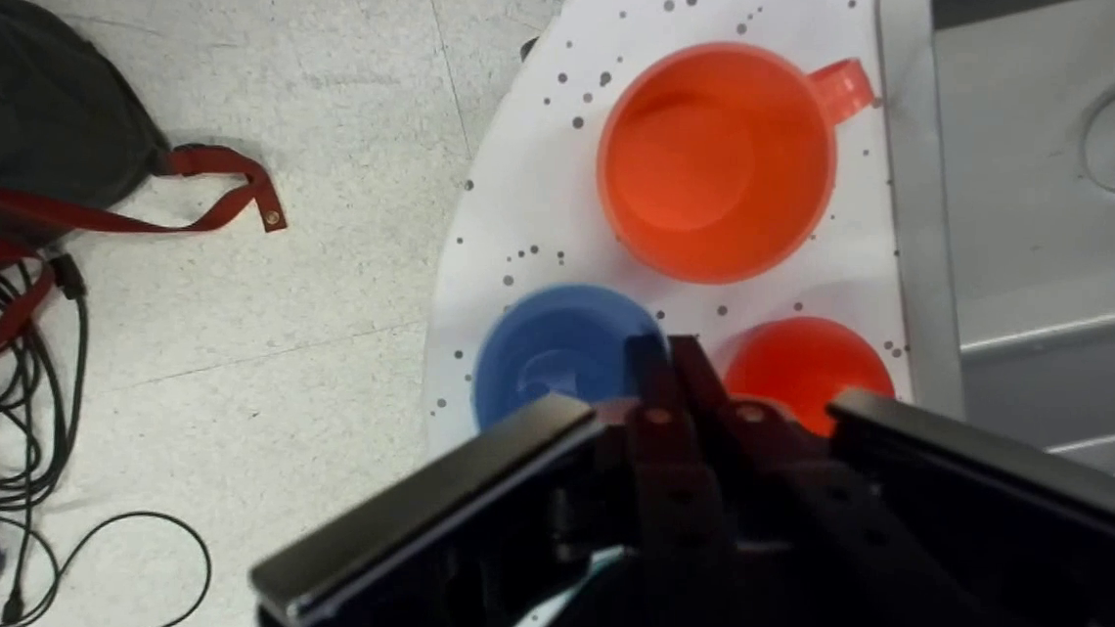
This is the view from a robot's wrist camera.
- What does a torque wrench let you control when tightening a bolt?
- How much torque is applied
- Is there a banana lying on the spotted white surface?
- No, there is no banana on it.
- The speckled white desk at [530, 207] and the side handle at [845, 90]: distance? No need to be exact.
- around 9 cm
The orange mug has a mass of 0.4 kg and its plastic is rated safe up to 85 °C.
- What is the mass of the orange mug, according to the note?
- 0.4 kg
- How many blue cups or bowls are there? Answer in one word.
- One
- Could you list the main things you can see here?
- Cups, spotted white surface, dark bag, red strap, black cables, gripper
